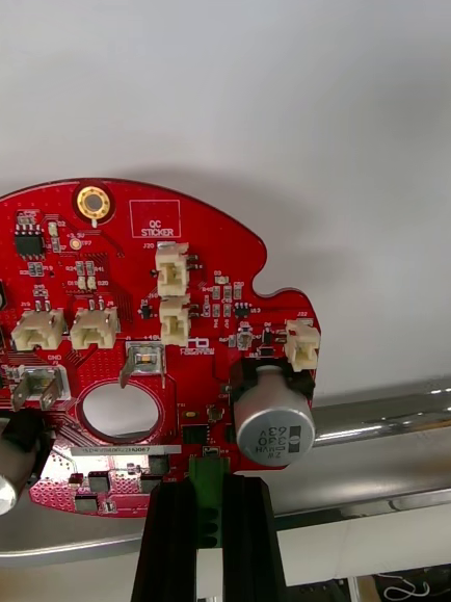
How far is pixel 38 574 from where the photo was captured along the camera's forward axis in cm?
20.8

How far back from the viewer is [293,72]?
0.294 feet

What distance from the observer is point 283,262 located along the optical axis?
117mm

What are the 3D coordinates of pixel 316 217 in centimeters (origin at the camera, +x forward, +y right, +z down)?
(11.0, 2.4, -2.2)

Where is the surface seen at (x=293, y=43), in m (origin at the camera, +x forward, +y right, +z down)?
(0.087, 0.014, -0.055)

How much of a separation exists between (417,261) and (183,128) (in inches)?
3.04

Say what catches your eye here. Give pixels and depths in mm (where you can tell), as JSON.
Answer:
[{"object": "round red circuit board", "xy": [130, 290], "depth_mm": 91}, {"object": "green connector", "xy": [210, 464]}]

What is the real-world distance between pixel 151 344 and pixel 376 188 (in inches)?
2.77

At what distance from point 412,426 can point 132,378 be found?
0.109m

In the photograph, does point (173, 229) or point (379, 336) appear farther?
point (379, 336)

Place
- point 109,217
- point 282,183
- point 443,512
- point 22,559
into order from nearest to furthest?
point 109,217 → point 282,183 → point 22,559 → point 443,512

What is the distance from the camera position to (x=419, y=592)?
77.28 inches

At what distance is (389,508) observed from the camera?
0.140m

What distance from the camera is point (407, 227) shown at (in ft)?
0.376

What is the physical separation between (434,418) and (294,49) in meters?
0.134

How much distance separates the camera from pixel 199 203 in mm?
84

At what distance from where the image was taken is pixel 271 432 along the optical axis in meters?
0.089
